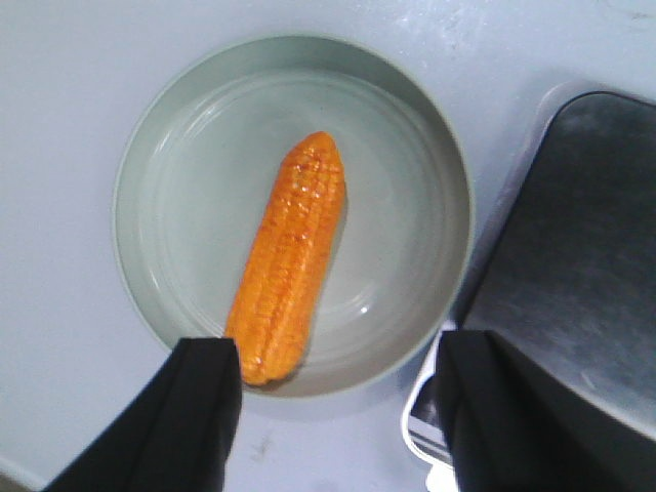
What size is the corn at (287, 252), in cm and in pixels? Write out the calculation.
Physical size ≈ 13.1 cm
Endpoints: (252, 385), (319, 132)
Size in pixels = √((319 − 252)² + (385 − 132)²) = 262 px
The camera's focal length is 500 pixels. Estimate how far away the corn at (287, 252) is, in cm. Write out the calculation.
Depth = focal length × physical size / size in pixels = 500 × 13.1 / 262 = 25.0 cm
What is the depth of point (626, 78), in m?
0.26
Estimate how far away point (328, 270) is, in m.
0.28
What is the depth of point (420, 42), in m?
0.27
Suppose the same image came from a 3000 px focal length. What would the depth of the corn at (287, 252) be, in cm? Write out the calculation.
Depth = focal length × physical size / size in pixels = 3000 × 13.1 / 262 = 150.0 cm
